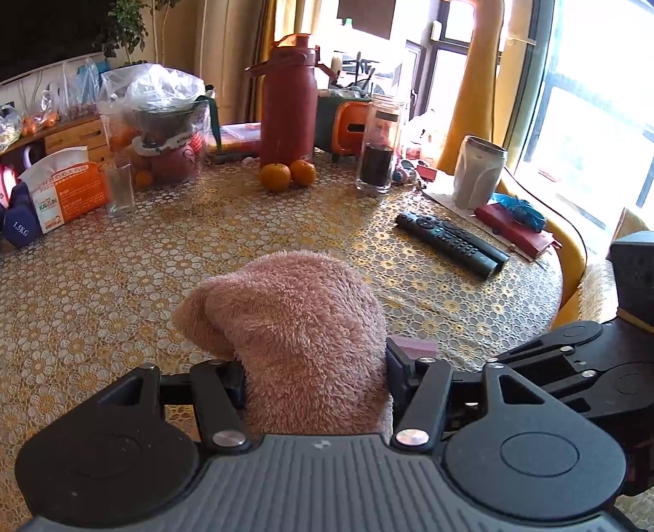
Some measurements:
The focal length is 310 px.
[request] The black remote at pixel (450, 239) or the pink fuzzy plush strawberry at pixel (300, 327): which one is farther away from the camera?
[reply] The black remote.
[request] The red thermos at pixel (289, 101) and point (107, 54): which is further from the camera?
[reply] Point (107, 54).
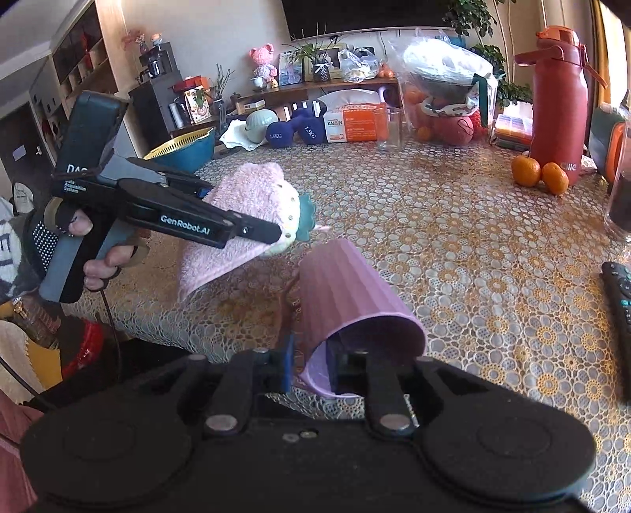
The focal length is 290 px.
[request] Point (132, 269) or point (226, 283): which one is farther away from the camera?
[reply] Point (132, 269).
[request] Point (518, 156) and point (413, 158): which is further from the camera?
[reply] Point (413, 158).
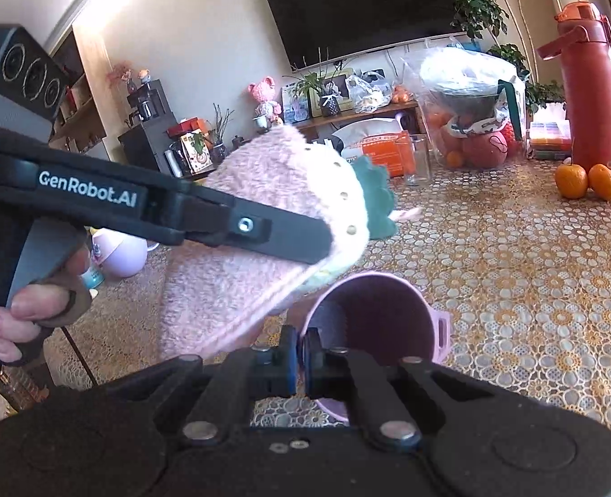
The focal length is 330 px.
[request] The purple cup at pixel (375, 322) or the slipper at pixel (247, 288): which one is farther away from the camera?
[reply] The purple cup.
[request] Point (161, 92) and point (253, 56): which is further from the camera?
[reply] Point (161, 92).
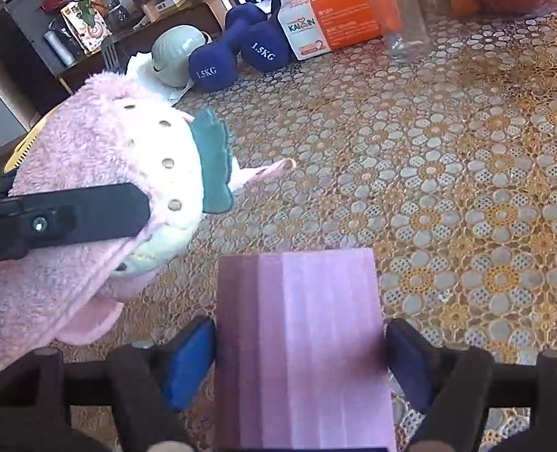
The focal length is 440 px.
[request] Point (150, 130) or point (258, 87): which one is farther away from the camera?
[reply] Point (258, 87).
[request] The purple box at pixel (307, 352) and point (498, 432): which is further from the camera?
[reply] Point (498, 432).
